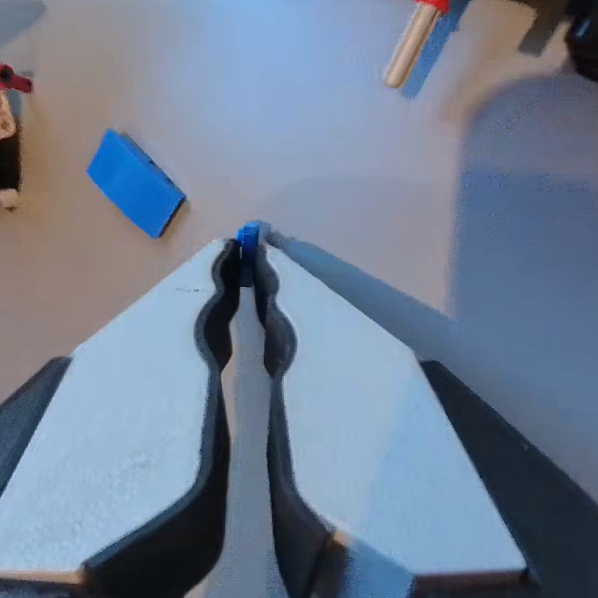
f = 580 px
What depth would a depth sensor at the camera report for the surface at (249, 374) (centimeters)? Round it. Say it as you would aloud.
sixteen centimetres
Quick one: depth of the surface at (85, 305) (centimeters)? Round it. Say it as you would aloud.
nineteen centimetres
What's the depth to the surface at (160, 106) (centimeters)? Round it. Say it as you would aloud.
seventeen centimetres
Estimate the distance that separates the surface at (409, 204) and the surface at (306, 553). In centimeters, please. Round it. Say it as you would aloud.
nine centimetres
Guess how far the surface at (409, 204) is from the lens. In centimeters, please. Round it. Say it as you would aloud.
fourteen centimetres
Depth reading at the surface at (306, 553) (centimeters)? Round it. Say it as you would aloud.
seven centimetres
From the surface at (149, 545), how far is the surface at (85, 305) (centimeters)? Round it. Say it as you would aloud.
fourteen centimetres
